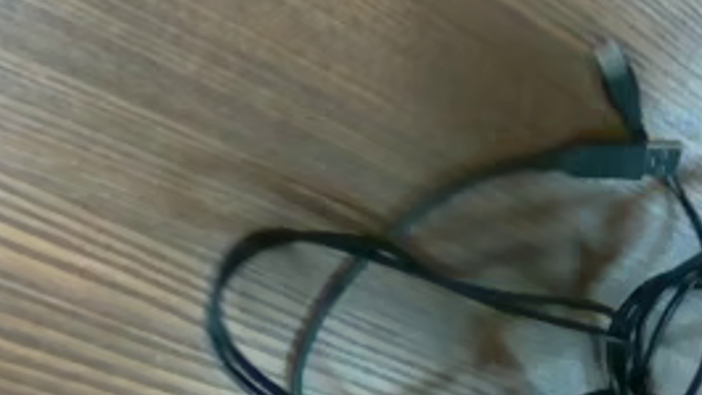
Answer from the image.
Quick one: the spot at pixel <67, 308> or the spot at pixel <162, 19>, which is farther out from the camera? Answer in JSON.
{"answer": "spot at pixel <67, 308>"}
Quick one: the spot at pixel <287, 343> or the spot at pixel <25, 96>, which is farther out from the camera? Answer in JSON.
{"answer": "spot at pixel <287, 343>"}
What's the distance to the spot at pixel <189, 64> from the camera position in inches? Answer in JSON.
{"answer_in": 10.0}
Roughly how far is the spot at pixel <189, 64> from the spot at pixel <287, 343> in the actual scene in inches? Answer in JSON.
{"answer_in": 4.3}
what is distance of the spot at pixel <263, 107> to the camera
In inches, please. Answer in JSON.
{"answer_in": 10.4}
